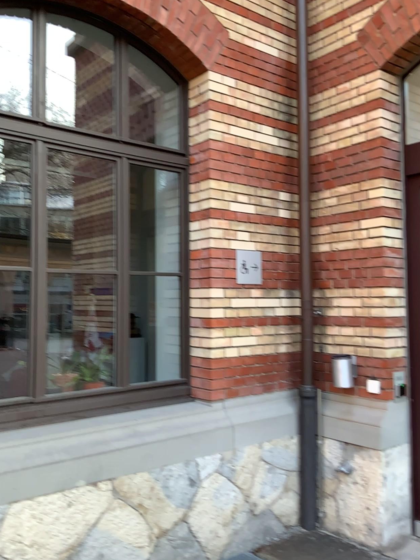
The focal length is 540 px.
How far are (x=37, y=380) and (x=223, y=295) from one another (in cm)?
139

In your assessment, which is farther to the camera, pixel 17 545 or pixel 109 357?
pixel 109 357

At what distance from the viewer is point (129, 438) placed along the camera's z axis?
323cm

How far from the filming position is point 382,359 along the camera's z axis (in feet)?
12.8

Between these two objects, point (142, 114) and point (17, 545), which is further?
point (142, 114)

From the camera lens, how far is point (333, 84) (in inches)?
161

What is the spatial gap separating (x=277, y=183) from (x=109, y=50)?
161 cm

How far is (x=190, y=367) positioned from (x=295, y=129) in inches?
81.4

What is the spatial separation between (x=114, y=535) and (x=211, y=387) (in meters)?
1.13

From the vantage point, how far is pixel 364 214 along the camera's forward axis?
3.91 meters

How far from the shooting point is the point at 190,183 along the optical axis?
12.3 feet

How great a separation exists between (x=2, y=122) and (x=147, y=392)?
197cm

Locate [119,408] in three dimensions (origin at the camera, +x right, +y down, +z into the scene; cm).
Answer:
(-59, 83, 352)

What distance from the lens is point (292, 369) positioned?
14.0 feet

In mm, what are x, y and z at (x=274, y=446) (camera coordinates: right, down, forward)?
(481, 1228, 4016)

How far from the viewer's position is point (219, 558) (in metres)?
3.58

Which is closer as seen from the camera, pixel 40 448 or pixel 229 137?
pixel 40 448

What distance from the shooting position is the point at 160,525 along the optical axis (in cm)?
335

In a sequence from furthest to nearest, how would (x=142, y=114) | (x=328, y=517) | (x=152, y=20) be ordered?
(x=142, y=114) → (x=328, y=517) → (x=152, y=20)

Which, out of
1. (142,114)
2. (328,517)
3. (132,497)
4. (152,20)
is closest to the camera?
(132,497)

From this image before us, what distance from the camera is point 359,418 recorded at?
12.5ft

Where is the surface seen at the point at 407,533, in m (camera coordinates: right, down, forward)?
(1.36, 1.74, 3.77)

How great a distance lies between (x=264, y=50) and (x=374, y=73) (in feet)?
2.86
